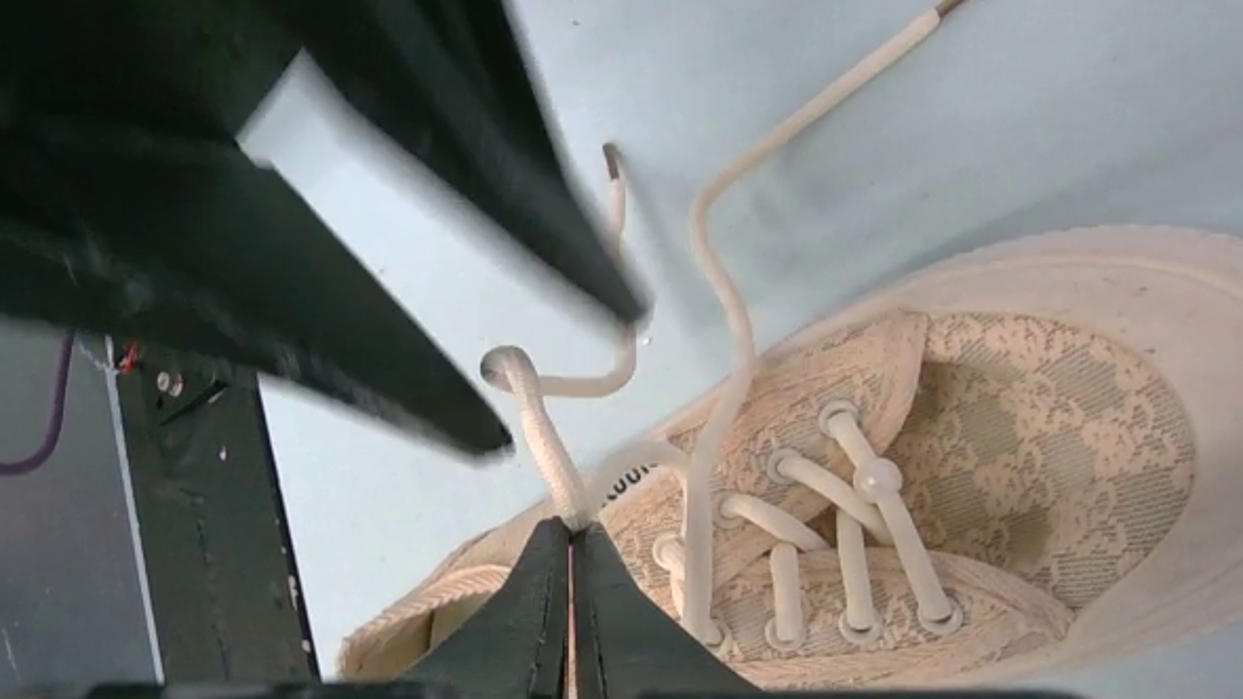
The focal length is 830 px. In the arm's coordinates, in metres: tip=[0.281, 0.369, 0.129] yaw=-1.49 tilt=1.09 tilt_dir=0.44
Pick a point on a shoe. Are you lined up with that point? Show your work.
Shoe: at (974, 481)
Spot straight below the gripper: (679, 531)
Error right in the image ≈ 0.055 m
Error up in the image ≈ 0.011 m
Image right, in the arm's axes = (cos(yaw), sin(yaw)) = (cos(-1.49), sin(-1.49)) = (0.081, -0.997)
Image up, in the arm's axes = (-sin(yaw), cos(yaw)) = (0.997, 0.081)
Move = error right × image right + error up × image up = 0.055 × (0.081, -0.997) + 0.011 × (0.997, 0.081) = (0.015, -0.054) m
Target = tip + move = (0.281, 0.369) + (0.015, -0.054) = (0.296, 0.315) m
Distance to move = √(0.015² + (-0.054)²) = 0.056 m
Lined up (within 0.02 m)? 0.056 ≥ 0.02, so no
